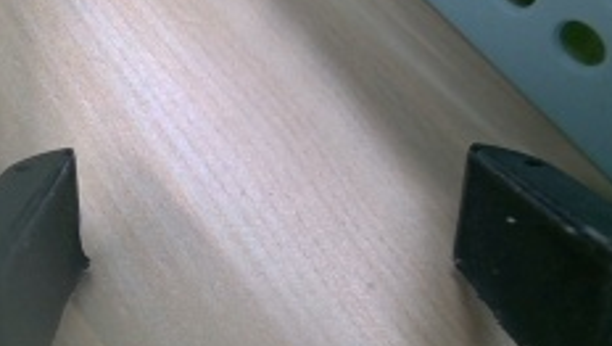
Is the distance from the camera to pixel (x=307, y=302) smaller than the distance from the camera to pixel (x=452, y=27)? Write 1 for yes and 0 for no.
1

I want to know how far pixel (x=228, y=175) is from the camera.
0.113 metres

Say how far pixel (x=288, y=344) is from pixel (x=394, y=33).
0.070 metres

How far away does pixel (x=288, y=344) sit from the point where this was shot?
0.102 metres

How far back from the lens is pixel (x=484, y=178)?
0.088 metres

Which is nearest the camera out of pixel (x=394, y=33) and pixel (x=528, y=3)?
pixel (x=528, y=3)

